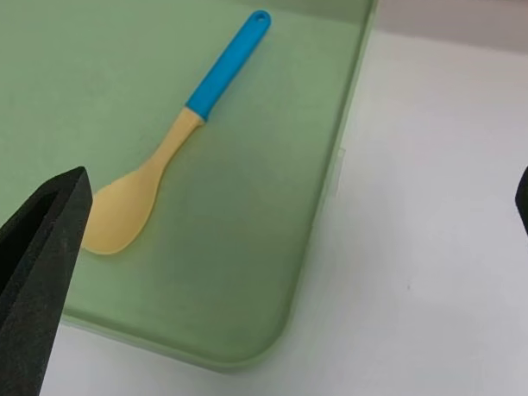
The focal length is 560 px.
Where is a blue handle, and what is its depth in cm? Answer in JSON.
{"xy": [243, 44], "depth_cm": 34.2}
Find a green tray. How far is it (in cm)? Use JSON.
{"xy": [71, 16], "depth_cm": 39.0}
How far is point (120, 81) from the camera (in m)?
0.37
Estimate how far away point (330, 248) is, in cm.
31.8
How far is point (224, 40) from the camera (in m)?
0.37
